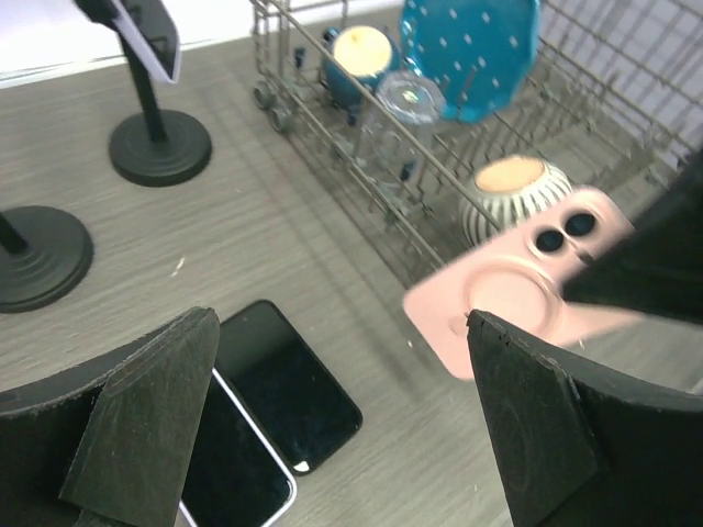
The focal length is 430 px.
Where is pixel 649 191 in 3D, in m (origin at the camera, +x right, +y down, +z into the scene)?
(0.405, -0.101, 0.582)

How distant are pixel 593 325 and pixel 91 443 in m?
0.24

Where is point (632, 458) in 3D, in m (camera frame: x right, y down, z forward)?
(0.042, 0.029, 0.064)

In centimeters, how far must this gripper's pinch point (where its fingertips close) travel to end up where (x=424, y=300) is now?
15.2

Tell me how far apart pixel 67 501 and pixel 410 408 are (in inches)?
13.42

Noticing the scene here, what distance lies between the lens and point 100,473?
0.08 metres

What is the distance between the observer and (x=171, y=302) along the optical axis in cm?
40.3

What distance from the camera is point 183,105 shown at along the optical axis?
1.766 ft

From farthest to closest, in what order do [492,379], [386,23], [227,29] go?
[386,23] > [227,29] > [492,379]

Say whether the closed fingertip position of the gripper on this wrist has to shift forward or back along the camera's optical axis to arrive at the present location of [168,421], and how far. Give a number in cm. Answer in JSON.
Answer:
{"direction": "back", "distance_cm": 4.2}

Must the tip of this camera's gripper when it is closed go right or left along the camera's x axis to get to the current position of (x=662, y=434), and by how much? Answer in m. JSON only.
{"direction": "right", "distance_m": 0.046}

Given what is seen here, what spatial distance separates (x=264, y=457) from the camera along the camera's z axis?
1.104 feet

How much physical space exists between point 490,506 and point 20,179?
55.3 centimetres

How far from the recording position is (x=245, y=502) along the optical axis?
12.58 inches

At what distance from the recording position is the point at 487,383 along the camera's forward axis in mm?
129

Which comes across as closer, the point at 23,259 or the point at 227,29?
the point at 23,259

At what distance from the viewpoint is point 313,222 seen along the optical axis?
47.5 cm

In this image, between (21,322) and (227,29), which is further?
(227,29)

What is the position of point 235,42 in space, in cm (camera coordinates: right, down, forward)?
(-17.0, -32.4, 62.0)

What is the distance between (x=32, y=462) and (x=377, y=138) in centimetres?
40.4

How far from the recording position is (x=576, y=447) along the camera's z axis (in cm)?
8.0

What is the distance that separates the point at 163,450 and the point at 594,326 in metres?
0.22

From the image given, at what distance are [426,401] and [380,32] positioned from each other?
381 mm

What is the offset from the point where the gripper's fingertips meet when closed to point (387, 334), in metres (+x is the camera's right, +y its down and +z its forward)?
(0.037, 0.048, 0.269)

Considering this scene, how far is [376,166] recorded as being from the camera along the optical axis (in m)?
0.46

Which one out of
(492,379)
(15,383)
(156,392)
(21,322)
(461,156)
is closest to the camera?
(156,392)

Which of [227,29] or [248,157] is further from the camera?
[227,29]
